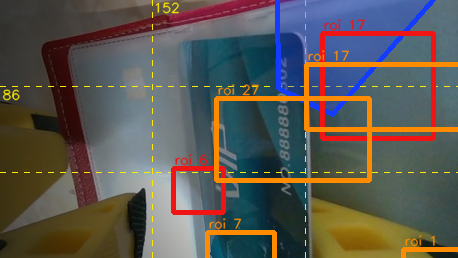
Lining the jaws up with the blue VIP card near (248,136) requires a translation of 0.008 m right and 0.036 m up.
